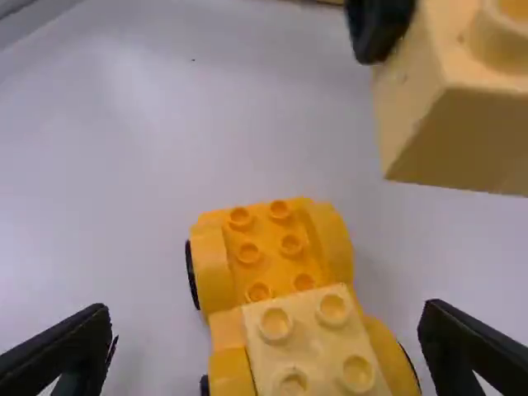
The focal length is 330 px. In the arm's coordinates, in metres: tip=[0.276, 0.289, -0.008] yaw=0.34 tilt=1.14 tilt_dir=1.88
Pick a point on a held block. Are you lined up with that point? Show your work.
Held block: at (461, 131)
Going straight down, the gripper lands at: (267, 320)
Error right in the picture: about 0.022 m
Error up in the picture: about 0.001 m
Picture right, in the arm's axes = (cos(yaw), sin(yaw)) = (cos(0.34), sin(0.34)) = (0.943, 0.333)
Picture up, in the arm's axes = (-sin(yaw), cos(yaw)) = (-0.333, 0.943)
Move = error right * picture right + error up * picture up = 0.022 * (0.943, 0.333) + 0.001 * (-0.333, 0.943) = (0.020, 0.008) m
Goal = tip + move = (0.276, 0.289) + (0.020, 0.008) = (0.296, 0.297) m
Length of the move = sqrt(0.020^2 + 0.008^2) = 0.022 m
Lined up (within 0.02 m)? 0.022 >= 0.02, so no
